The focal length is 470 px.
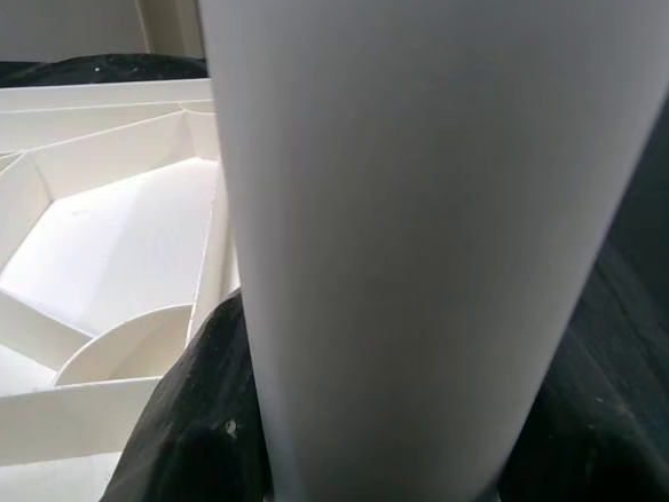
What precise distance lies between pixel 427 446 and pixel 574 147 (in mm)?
37

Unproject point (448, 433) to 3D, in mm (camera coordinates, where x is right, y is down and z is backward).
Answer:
(13, 21, -55)

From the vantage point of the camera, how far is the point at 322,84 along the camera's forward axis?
0.04 metres

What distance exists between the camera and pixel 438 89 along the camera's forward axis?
0.143ft

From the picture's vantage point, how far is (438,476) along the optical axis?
58mm

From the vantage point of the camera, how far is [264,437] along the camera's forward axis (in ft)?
0.20

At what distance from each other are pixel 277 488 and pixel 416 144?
5.1cm

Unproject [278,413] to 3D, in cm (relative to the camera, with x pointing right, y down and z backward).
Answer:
(-0.7, 2.0, -5.8)

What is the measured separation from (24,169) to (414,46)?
23.2cm

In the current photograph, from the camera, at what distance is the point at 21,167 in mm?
213

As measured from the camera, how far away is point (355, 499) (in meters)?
0.06

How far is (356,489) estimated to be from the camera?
0.06 m

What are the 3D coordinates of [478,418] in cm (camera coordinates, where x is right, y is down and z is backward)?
(1.7, 2.0, -5.5)

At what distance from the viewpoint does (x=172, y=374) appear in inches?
2.63

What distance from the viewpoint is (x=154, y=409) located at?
0.06 meters

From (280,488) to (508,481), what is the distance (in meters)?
0.03
